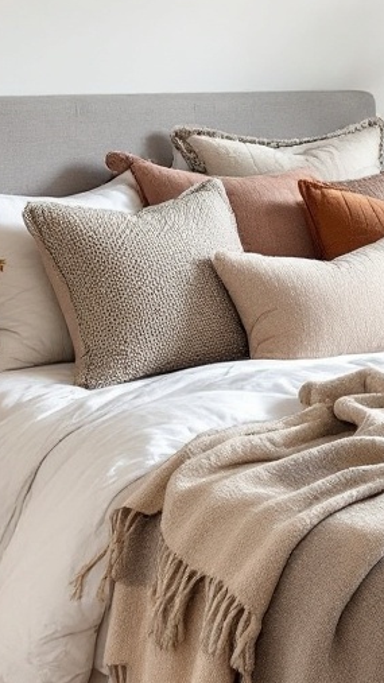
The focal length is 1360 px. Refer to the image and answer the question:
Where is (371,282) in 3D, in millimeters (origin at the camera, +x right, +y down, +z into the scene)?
(429, -142, 3227)

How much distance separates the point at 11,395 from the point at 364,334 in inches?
32.9

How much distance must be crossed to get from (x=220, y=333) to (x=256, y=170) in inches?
30.2

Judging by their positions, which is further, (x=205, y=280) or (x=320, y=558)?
(x=205, y=280)

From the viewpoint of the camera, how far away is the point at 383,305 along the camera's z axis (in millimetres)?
3219

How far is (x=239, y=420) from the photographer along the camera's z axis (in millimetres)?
2595

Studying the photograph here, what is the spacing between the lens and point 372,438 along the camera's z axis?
2.23 meters

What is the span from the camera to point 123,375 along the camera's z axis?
2991 mm

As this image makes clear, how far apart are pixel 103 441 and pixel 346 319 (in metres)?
0.82

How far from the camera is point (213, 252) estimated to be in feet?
10.4

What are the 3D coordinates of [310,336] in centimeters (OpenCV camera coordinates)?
(27, -1, 312)

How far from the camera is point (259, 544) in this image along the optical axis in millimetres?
2031

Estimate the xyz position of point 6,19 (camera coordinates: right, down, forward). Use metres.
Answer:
(-0.50, -0.86, 3.64)

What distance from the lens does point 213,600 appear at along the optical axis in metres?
2.05

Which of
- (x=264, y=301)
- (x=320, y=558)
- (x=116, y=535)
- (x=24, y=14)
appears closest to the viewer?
(x=320, y=558)

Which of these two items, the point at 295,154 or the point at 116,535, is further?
the point at 295,154

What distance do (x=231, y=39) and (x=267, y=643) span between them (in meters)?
2.55

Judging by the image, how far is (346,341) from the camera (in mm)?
3160

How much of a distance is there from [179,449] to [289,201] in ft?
4.20

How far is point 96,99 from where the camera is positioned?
12.3 ft

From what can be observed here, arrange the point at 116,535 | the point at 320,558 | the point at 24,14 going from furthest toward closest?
the point at 24,14
the point at 116,535
the point at 320,558

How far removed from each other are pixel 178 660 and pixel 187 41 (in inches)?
92.6

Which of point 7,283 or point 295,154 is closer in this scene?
point 7,283
